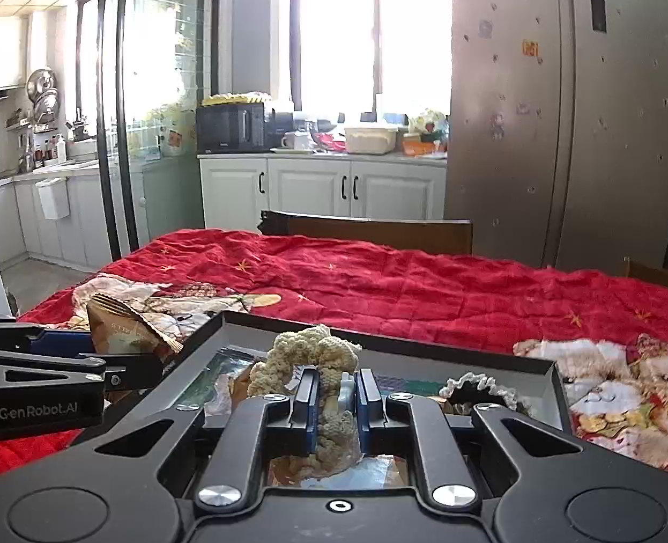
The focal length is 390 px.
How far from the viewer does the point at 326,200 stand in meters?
1.944

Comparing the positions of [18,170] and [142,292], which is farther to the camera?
[18,170]

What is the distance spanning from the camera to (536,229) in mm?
1300

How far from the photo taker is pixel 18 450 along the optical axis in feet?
0.762

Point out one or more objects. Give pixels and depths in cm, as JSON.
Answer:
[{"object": "cream crocheted scrunchie", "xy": [312, 358], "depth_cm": 14.8}, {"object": "packet", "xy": [127, 328], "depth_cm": 19.1}]

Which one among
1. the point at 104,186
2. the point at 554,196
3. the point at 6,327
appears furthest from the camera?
the point at 104,186

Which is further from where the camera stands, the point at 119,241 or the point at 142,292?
the point at 119,241

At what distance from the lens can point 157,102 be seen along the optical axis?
6.323 ft

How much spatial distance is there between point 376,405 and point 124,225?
6.861 ft

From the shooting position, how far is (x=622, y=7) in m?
0.890

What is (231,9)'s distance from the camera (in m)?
2.103

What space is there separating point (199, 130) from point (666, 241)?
2.363m

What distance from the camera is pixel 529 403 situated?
293mm

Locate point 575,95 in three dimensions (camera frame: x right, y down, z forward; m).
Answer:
(0.825, -0.609, 1.094)

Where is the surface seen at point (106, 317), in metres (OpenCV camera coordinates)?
(-0.122, 0.024, 0.189)

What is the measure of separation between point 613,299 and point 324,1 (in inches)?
91.88

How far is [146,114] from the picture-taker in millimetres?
1870

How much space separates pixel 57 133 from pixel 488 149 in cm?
376.8
